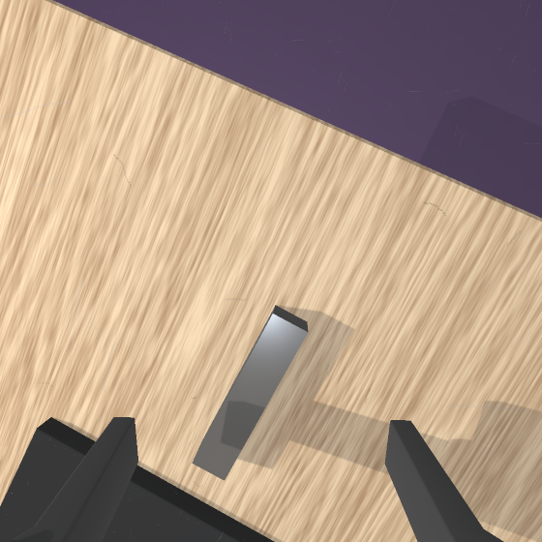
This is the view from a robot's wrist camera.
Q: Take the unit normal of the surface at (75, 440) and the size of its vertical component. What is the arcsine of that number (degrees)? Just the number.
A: 0
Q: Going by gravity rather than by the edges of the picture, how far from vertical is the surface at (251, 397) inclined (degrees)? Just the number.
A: 90
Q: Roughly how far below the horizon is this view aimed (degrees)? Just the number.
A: 81
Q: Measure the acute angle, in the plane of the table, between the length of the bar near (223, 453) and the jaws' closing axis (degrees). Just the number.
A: 63
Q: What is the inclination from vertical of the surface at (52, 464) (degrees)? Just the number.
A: 90
